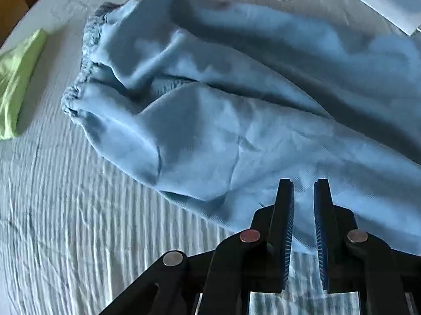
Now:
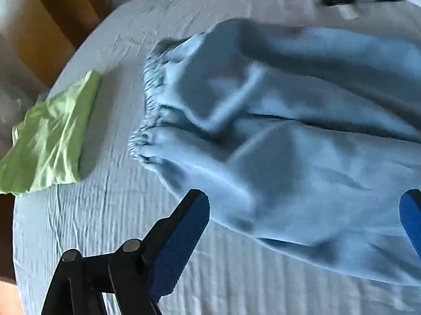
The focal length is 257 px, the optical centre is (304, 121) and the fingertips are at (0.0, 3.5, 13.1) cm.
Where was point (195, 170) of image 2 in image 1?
[113, 123]
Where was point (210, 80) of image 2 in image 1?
[137, 41]
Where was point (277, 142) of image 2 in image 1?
[184, 101]
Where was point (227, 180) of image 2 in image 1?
[139, 133]
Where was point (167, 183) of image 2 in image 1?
[89, 136]
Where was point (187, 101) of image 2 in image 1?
[114, 59]
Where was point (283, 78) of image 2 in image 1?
[200, 44]
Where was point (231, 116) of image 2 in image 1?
[149, 75]
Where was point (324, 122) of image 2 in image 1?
[231, 87]
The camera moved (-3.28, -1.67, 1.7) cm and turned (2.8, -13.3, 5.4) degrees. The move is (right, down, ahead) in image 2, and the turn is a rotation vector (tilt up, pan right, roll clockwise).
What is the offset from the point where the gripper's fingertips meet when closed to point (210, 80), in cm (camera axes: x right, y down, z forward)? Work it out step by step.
Match in image 1: (137, 41)
Lens distortion: too large to triangulate
Depth by eye ~ 23.7 cm
Right of the camera ~ -9.2 cm
Down from the camera ~ -4.1 cm
Offset = (right, down, depth) - fingertips = (-9.2, -4.1, 23.7) - (0.0, 3.5, 13.1) = (-9.2, -7.6, 10.6) cm
If I closed now, would that point be between the fingertips? no
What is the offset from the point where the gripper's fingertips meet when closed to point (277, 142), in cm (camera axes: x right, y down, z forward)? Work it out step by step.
Match in image 1: (184, 101)
Lens distortion: too large to triangulate
Depth by eye ~ 21.2 cm
Right of the camera = (x - centre x) * depth / focal length = (277 - 304) * 21.2 / 257 = -2.2 cm
Down from the camera = (y - centre y) * depth / focal length = (142 - 121) * 21.2 / 257 = 1.7 cm
Offset = (right, down, depth) - fingertips = (-2.2, 1.7, 21.2) - (0.0, 3.5, 13.1) = (-2.2, -1.8, 8.1) cm
If I closed now, would that point be between the fingertips? no
